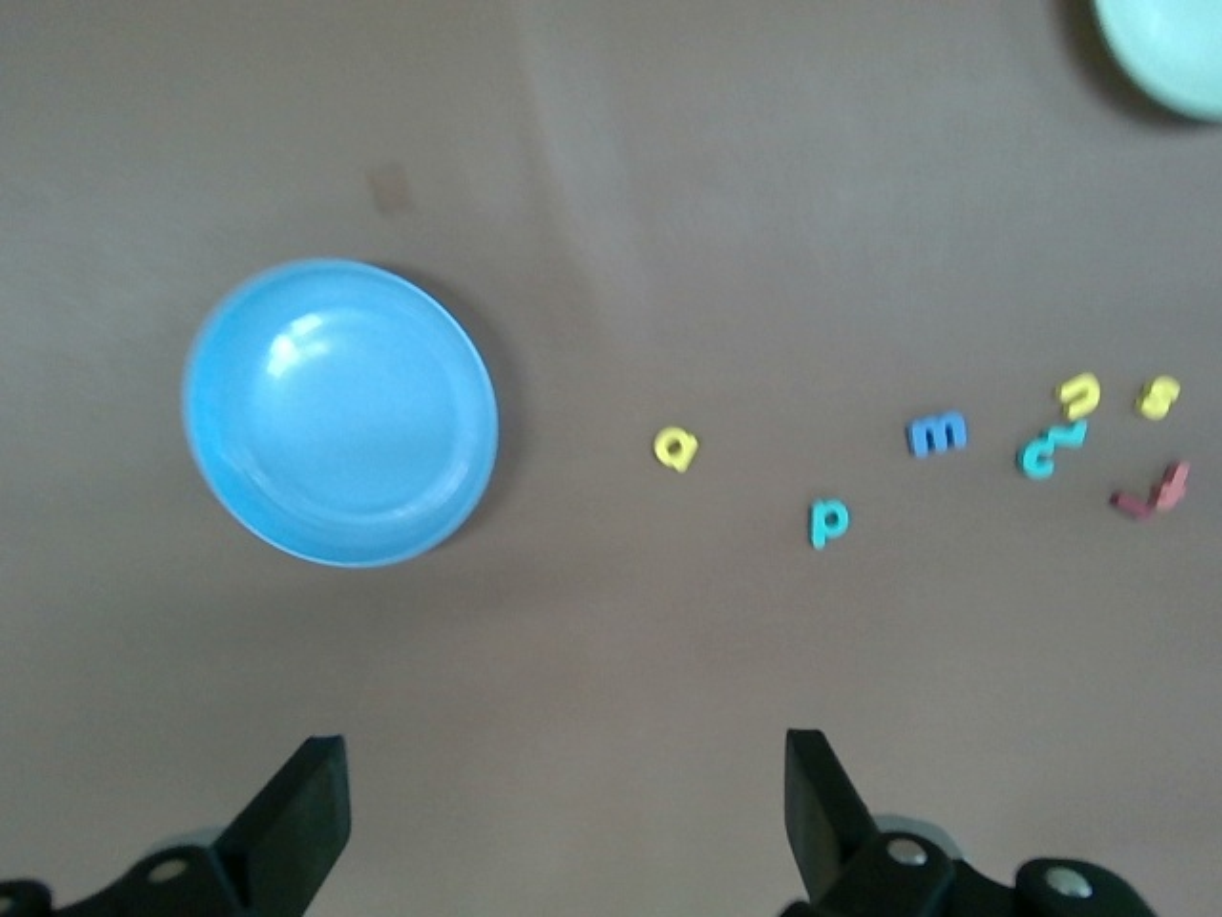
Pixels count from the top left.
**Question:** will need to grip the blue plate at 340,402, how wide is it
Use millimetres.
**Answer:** Something like 202 millimetres.

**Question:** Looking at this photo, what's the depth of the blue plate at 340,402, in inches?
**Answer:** It's roughly 19.2 inches from the lens.

